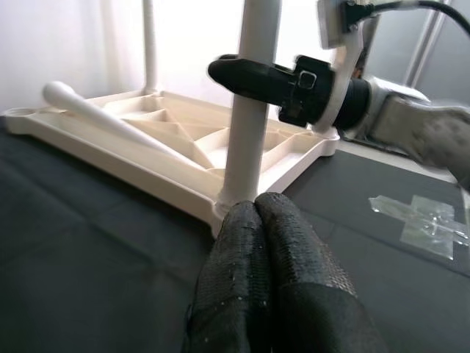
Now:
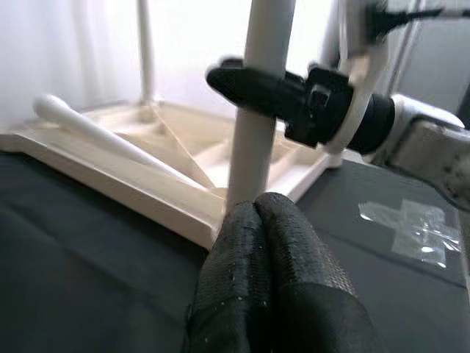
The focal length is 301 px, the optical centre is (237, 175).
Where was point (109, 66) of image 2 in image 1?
[113, 56]
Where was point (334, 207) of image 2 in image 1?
[339, 200]
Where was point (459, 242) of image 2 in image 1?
[467, 237]
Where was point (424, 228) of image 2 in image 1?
[433, 222]
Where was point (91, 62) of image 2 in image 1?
[95, 51]
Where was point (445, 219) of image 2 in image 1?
[454, 215]
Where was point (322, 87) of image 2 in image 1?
moved
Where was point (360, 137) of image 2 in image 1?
moved
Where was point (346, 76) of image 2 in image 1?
moved
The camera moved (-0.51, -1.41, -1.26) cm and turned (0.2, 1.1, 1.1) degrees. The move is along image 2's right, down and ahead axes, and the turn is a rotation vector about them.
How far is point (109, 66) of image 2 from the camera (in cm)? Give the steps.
In image 1: (113, 56)
Lens distortion: small
With the camera's turn undone = (113, 56) rotated by (-0.2, -1.1, -1.1) degrees = (104, 59)
Parallax in y = 59 − 66 = -7 px, too small to triangulate
Depth ≈ 71.4 cm
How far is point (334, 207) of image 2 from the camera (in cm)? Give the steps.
In image 1: (339, 200)
Lens distortion: small
With the camera's turn undone = (339, 200) rotated by (-0.2, -1.1, -1.1) degrees = (333, 199)
Parallax in y = 199 − 207 = -8 px, too small to triangulate
Depth ≈ 46.0 cm
